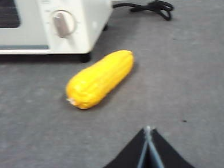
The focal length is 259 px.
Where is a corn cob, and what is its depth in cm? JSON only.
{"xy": [99, 78], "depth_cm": 33.4}
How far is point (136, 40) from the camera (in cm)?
51.7
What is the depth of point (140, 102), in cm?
34.8
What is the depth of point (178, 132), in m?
0.30
